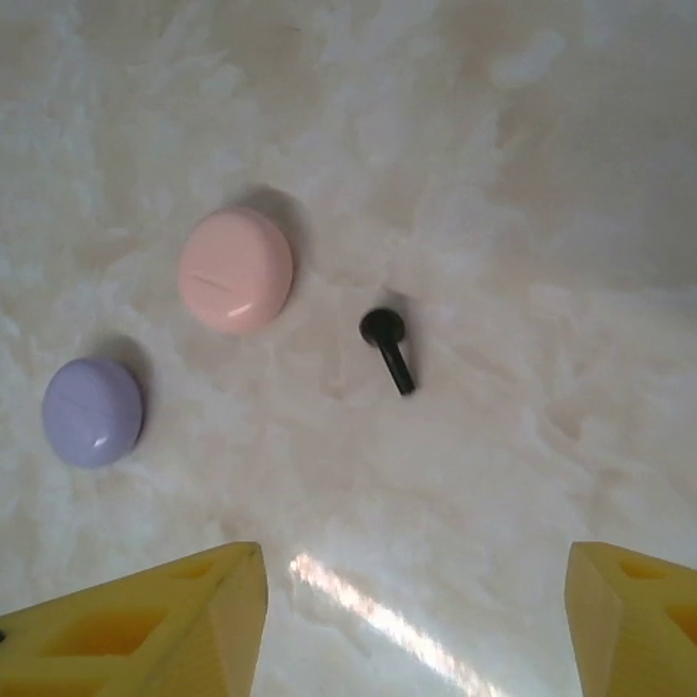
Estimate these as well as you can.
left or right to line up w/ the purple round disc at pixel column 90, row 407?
left

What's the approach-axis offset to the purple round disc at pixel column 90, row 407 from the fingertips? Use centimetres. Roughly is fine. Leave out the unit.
14

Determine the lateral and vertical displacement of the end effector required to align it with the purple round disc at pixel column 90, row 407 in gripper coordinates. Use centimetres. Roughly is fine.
left by 14, down by 5

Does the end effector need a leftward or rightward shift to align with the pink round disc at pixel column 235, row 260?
left

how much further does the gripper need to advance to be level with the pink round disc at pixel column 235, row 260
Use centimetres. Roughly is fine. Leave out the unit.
14

